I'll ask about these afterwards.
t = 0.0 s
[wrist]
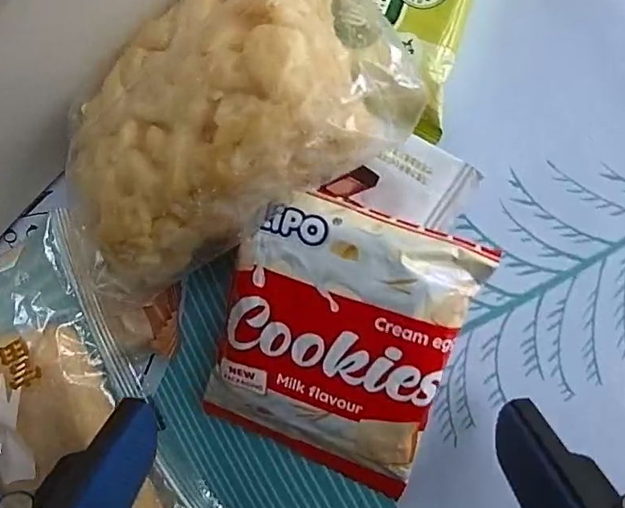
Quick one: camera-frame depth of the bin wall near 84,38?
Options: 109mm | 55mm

109mm

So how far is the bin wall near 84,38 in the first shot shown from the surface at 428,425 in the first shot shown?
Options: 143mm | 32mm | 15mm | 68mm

143mm

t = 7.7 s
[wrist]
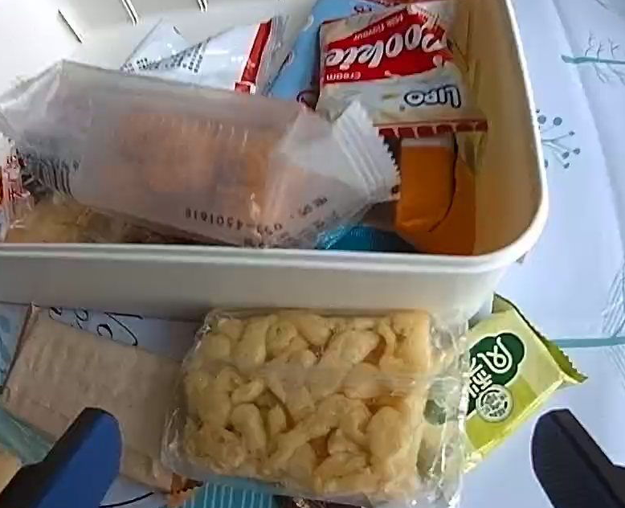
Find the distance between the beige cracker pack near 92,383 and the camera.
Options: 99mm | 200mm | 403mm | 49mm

200mm

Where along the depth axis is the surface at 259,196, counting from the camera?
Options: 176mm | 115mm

115mm

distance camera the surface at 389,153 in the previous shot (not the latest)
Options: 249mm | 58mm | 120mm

120mm

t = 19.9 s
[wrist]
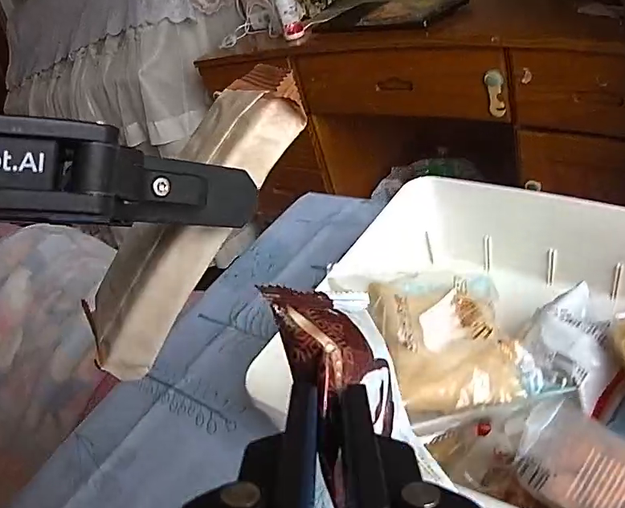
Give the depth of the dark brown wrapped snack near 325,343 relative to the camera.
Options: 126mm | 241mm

126mm

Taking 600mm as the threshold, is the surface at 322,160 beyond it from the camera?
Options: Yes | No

Yes

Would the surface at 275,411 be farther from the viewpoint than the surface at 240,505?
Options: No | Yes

Yes

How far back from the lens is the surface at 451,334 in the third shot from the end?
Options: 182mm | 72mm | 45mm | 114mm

114mm

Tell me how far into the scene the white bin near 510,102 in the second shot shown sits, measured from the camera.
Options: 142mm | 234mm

142mm

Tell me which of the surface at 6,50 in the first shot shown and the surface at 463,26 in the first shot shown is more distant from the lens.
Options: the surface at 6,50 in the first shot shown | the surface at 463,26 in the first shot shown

the surface at 463,26 in the first shot shown

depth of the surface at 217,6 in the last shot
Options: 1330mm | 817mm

1330mm

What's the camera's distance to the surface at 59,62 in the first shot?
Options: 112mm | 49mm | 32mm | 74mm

112mm

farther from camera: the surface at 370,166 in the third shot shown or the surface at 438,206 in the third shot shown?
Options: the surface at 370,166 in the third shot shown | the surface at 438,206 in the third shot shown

the surface at 370,166 in the third shot shown

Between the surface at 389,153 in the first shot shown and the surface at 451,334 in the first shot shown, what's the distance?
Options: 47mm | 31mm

47mm

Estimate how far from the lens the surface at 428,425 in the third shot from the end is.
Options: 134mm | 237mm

134mm

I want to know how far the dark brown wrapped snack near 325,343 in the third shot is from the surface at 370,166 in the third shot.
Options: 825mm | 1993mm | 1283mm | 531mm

1283mm

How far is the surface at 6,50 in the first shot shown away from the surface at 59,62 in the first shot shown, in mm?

19mm

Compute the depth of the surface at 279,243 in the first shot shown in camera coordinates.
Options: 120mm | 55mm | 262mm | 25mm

120mm

